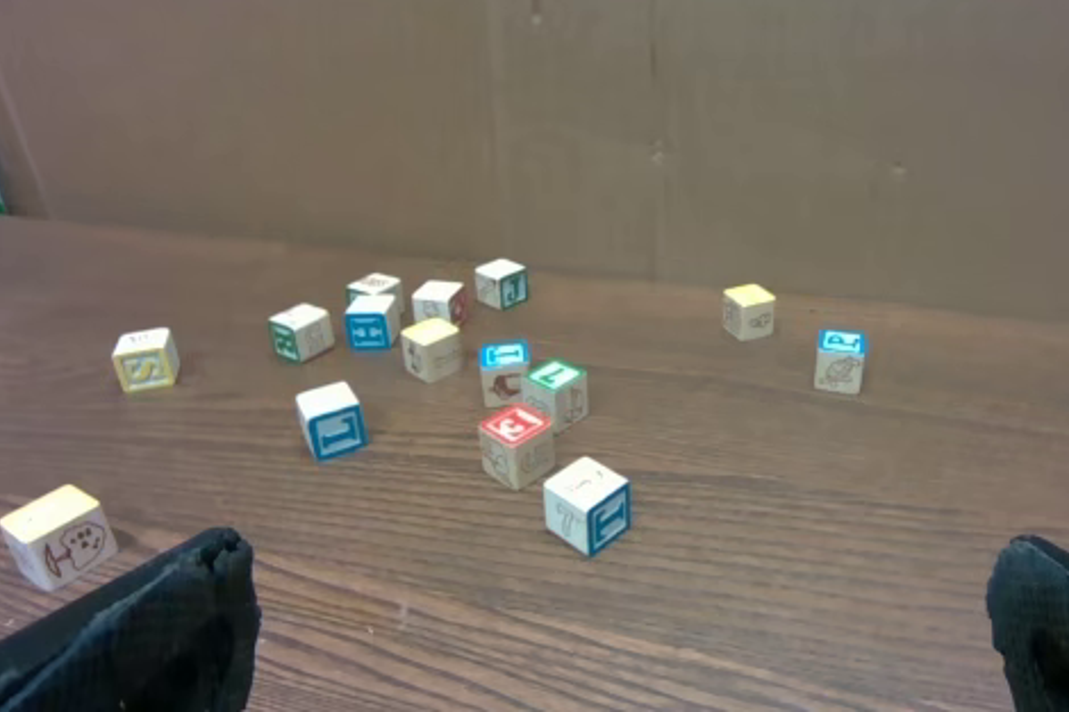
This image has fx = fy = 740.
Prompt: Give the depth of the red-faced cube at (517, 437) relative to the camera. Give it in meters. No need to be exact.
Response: About 0.39 meters.

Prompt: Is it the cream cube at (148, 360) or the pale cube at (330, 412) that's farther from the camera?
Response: The cream cube.

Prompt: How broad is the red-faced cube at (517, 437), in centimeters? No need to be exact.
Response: About 4 centimeters.

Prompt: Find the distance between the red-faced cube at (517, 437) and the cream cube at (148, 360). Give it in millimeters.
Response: About 283 millimeters.

